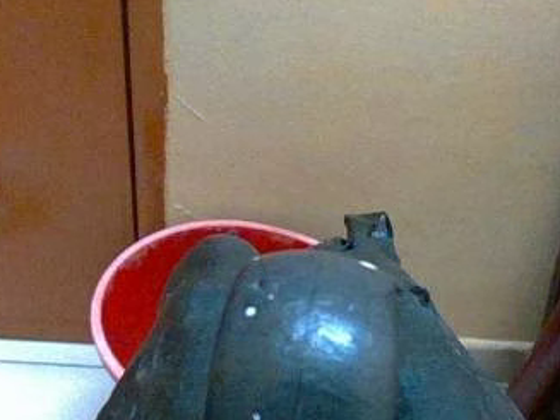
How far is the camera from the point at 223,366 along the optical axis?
59 mm

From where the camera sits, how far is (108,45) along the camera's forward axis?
67.2 cm

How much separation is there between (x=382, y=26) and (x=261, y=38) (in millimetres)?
115

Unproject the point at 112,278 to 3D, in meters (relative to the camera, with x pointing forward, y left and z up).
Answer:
(0.709, 0.174, -0.070)

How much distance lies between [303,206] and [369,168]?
0.087m

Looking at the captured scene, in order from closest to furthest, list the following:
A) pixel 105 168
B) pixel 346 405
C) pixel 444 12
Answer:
pixel 346 405
pixel 444 12
pixel 105 168

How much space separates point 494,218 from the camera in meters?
0.807

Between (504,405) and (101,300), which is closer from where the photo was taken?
(504,405)

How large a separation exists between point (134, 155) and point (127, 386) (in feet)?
2.319

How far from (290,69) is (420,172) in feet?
0.616

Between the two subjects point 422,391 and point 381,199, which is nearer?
point 422,391

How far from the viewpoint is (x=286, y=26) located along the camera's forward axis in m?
0.664

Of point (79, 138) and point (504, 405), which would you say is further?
point (79, 138)

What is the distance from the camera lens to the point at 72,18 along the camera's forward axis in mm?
653

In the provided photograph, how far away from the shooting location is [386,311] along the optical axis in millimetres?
66

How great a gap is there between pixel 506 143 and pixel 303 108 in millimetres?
216

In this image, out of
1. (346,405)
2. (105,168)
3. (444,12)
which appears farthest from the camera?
(105,168)

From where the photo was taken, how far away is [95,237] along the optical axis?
0.823m

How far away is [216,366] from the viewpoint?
0.196ft

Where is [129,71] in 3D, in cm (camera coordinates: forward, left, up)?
(69.1, 15.2, 13.9)

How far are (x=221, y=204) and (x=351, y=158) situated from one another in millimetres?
158

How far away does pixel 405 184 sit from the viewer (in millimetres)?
776

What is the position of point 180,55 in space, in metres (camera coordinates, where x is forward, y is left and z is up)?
(0.685, 0.099, 0.153)
